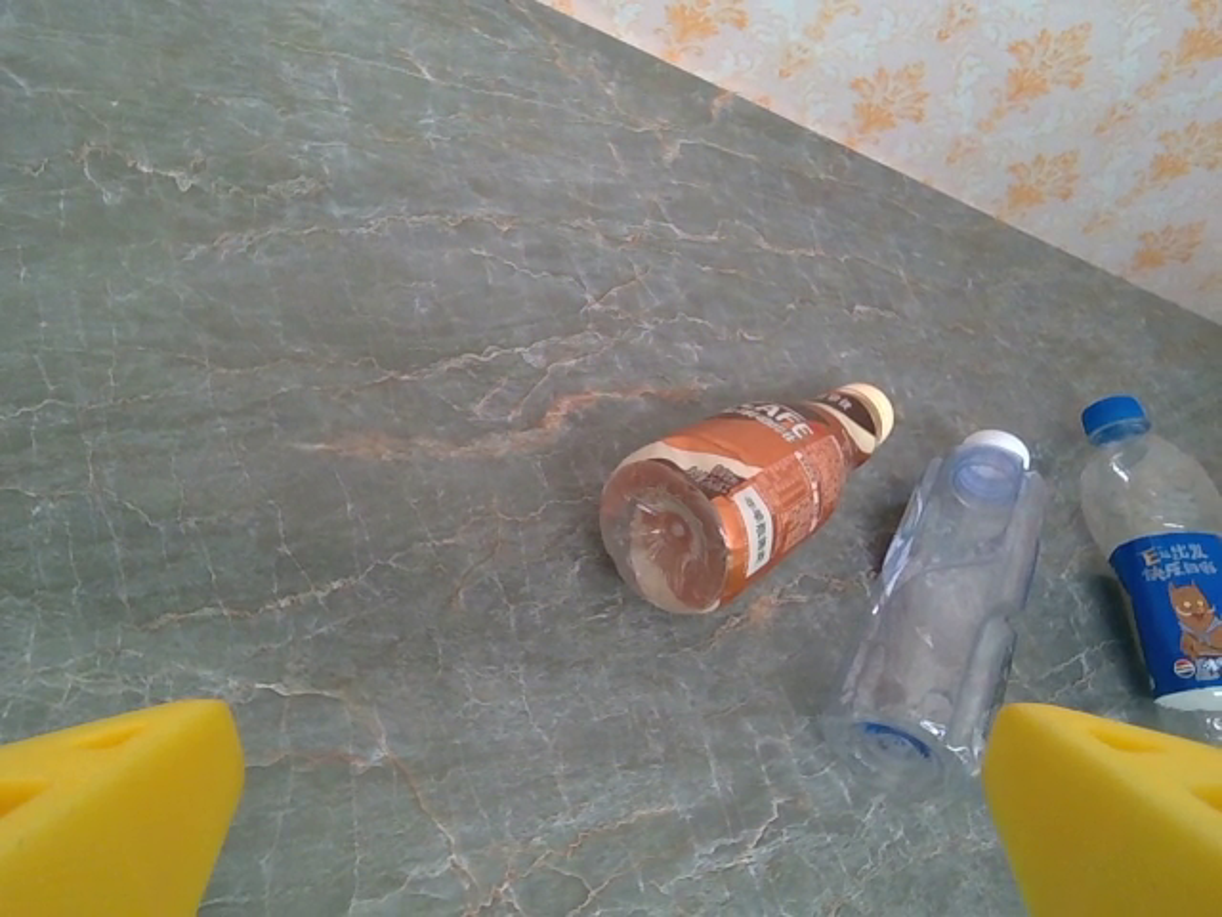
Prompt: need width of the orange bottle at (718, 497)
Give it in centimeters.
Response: I'd say 5.3 cm.

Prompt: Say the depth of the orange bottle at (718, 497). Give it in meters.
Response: Roughly 0.233 m from the viewpoint.

